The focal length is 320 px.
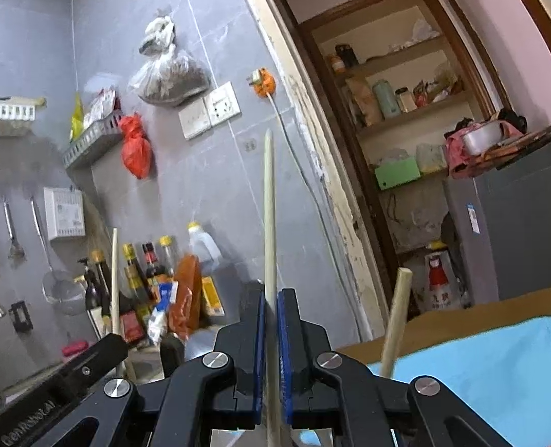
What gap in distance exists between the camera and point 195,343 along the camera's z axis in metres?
0.62

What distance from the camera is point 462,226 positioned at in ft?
3.59

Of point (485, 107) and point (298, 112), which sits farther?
point (485, 107)

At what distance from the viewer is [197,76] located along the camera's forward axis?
70.3 cm

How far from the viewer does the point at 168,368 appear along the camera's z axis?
16.7 cm

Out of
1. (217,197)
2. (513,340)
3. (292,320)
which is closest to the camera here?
(292,320)

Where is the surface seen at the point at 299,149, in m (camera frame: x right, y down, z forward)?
(0.054, -0.162, 0.677)

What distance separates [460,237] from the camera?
3.862ft

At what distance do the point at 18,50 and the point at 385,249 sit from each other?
6.592 feet

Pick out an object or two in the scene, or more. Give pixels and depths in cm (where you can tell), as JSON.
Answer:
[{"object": "grey cabinet", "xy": [525, 216], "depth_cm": 77.2}, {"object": "doorway", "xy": [423, 130], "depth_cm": 172.7}, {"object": "wooden handle", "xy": [393, 319]}]

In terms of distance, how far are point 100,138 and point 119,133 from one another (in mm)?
61

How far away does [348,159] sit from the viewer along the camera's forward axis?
29.99 inches

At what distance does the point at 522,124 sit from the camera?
116.3 cm

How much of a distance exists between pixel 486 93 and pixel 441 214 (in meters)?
0.78

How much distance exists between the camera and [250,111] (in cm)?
70.5

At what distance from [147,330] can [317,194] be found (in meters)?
0.55

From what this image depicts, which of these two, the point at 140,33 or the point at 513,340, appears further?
the point at 140,33

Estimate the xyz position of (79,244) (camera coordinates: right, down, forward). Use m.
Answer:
(-0.607, 0.067, 0.848)
